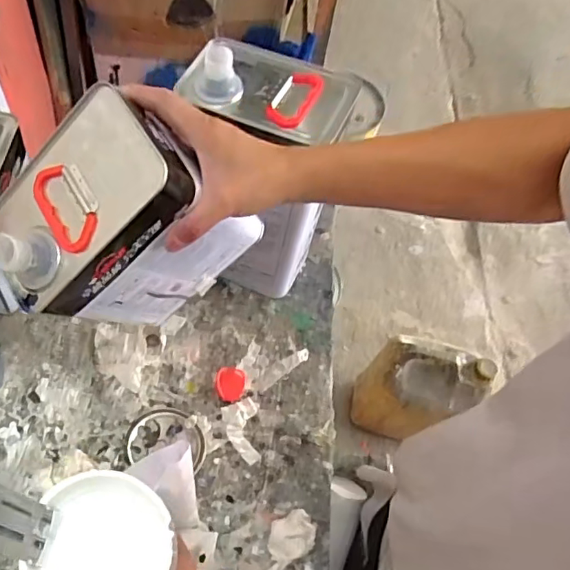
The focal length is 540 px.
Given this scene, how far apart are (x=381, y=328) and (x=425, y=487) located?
1252 millimetres

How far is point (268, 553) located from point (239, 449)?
0.390 feet

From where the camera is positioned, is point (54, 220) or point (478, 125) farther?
point (478, 125)

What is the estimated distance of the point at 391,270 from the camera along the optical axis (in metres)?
1.753

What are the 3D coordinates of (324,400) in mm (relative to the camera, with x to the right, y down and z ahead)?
(43, 145, 668)

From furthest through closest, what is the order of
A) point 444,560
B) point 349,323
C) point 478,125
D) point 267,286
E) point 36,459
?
point 349,323 → point 267,286 → point 36,459 → point 478,125 → point 444,560

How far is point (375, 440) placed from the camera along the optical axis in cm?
147.6

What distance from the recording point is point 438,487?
43.5cm

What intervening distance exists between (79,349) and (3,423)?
0.435 feet

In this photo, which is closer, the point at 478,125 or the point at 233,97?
the point at 478,125

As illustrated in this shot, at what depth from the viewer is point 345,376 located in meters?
1.589

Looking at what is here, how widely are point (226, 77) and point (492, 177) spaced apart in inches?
10.29

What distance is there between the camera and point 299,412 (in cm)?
65.1

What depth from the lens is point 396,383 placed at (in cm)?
126.7

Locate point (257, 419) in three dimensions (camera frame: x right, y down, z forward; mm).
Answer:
(-36, 164, 638)

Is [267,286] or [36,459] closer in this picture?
[36,459]

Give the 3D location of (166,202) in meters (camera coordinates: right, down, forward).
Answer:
(-0.090, -0.059, 0.403)

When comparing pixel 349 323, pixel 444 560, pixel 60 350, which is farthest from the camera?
pixel 349 323

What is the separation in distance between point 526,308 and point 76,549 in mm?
1746

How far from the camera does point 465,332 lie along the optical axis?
5.651 ft

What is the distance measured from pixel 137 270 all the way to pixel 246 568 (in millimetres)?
332

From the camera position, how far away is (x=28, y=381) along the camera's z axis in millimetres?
619

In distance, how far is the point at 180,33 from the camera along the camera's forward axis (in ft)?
3.140
